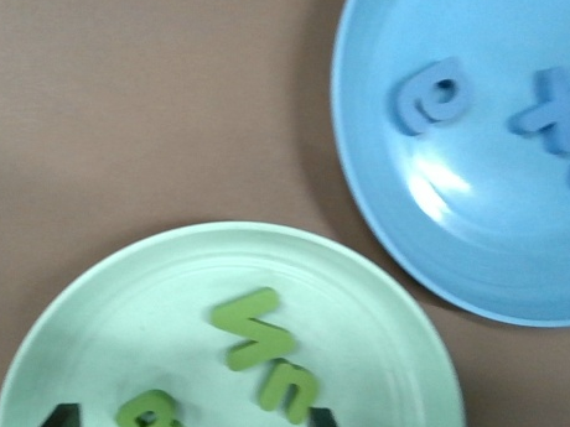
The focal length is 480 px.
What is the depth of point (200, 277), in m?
0.21
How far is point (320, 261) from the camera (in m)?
0.20
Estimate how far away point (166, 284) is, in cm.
20.9
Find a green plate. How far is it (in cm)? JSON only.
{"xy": [130, 331], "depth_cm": 21.2}
